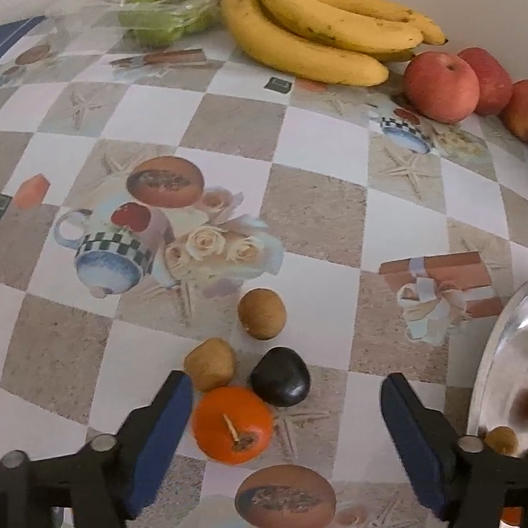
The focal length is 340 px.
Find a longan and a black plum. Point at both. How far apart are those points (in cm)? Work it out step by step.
Longan: pixel (210, 364), depth ~ 14.8 cm
Black plum: pixel (280, 376), depth ~ 15.1 cm
Offset in the image plane ~ 3.2 cm
Depth offset = 15.1 - 14.8 = 0.3 cm
Total distance = sqrt(offset in the image plane**2 + depth offset**2) = sqrt(3.2**2 + 0.3**2) = 3.2 cm
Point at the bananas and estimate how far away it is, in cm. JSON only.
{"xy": [321, 29], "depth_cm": 21.5}
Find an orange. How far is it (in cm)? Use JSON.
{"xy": [231, 423], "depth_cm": 12.5}
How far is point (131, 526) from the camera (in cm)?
12.9
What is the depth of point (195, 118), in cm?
21.9
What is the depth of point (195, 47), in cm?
25.7
